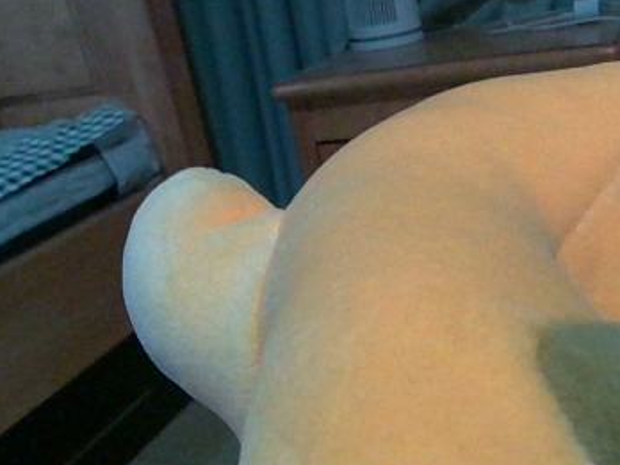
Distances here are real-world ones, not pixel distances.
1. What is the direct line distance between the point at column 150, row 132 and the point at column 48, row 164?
Somewhere around 6.8 inches.
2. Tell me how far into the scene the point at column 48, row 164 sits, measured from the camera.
Estimated at 35.6 inches.
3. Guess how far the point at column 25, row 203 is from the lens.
34.4 inches.
